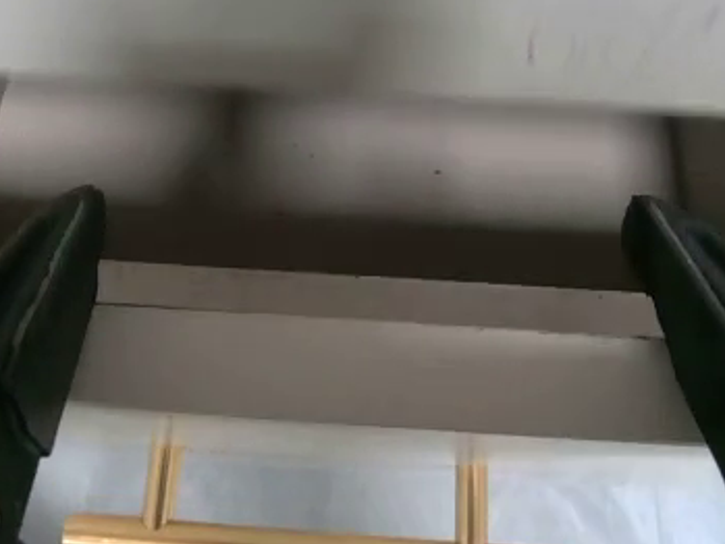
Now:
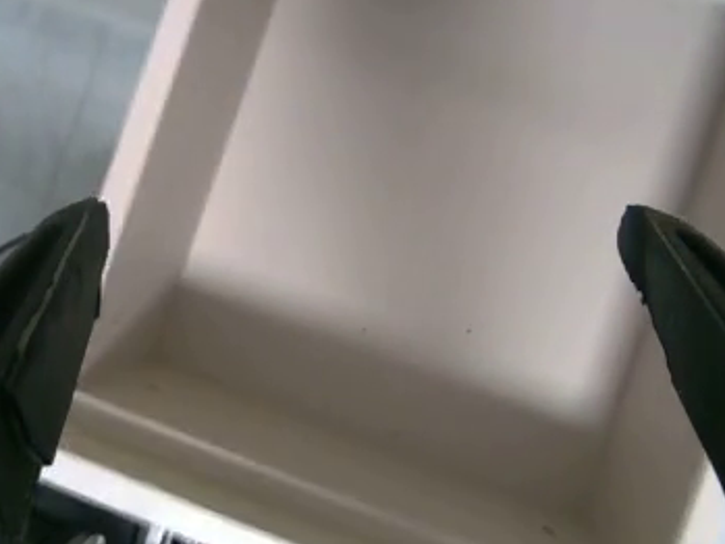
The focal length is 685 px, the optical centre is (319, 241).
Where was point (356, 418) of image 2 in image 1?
out of view
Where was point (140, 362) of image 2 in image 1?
out of view
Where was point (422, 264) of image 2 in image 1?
out of view
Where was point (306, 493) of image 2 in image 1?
out of view
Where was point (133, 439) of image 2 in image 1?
out of view
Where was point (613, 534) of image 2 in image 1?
out of view
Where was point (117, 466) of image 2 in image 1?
out of view
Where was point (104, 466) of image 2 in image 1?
out of view
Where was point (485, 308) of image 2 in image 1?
out of view
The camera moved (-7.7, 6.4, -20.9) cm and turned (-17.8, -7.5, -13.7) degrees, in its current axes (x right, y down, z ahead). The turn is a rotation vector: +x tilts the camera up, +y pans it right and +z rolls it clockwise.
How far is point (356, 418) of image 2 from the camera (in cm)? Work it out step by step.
Same point in image 1: out of view, so can't triangulate
Depth ≈ 48.8 cm
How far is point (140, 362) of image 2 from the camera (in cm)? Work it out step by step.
Same point in image 1: out of view, so can't triangulate
Depth ≈ 47.1 cm
